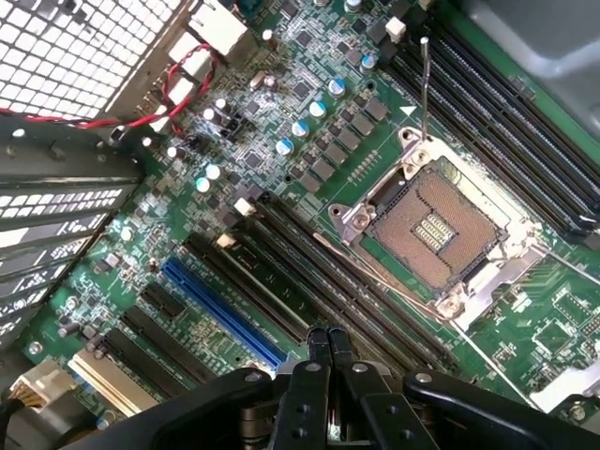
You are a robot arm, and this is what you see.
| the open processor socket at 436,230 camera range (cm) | 20.3 |
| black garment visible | No. |
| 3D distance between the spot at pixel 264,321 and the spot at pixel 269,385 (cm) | 12.0 |
